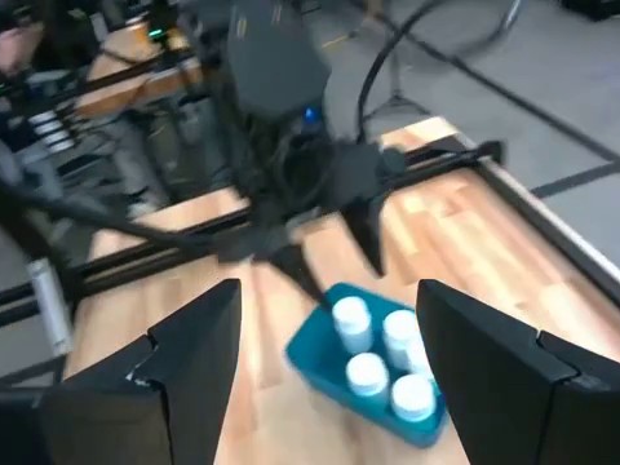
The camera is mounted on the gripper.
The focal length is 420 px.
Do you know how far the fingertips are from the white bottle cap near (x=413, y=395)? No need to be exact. approx 35 centimetres
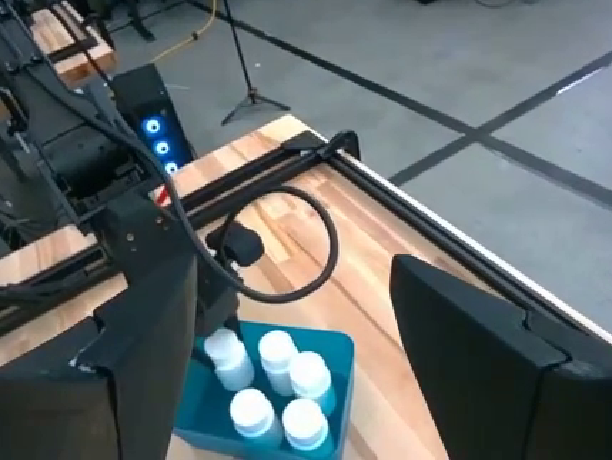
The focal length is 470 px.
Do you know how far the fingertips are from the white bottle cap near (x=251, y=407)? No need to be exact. approx 37 centimetres
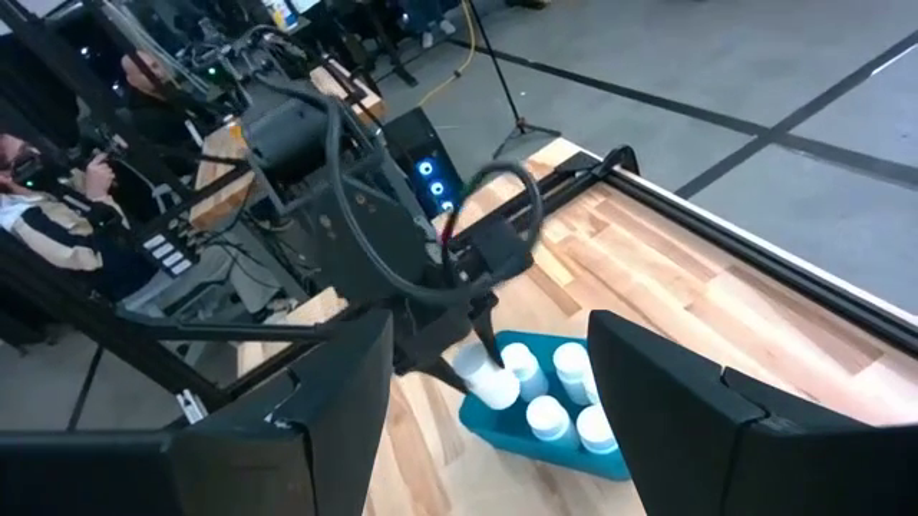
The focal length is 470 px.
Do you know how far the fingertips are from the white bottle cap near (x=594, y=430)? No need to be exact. approx 37 centimetres
